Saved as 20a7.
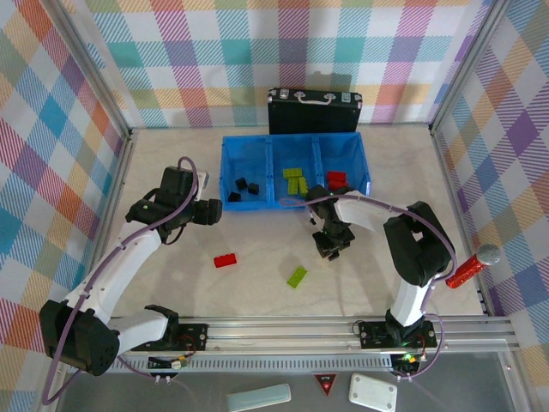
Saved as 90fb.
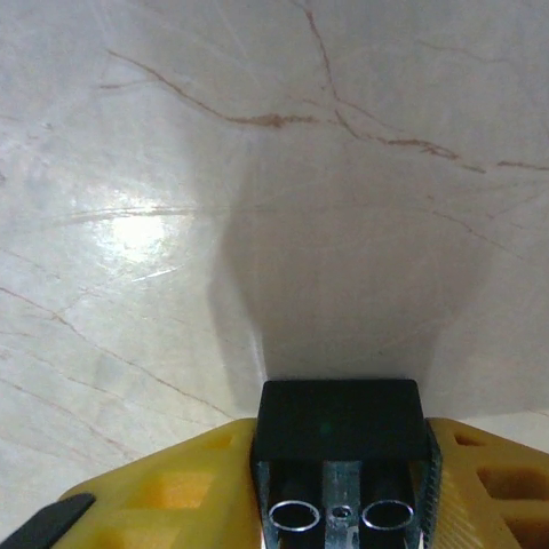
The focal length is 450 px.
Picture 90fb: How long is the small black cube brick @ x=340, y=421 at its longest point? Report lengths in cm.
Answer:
3.1 cm.
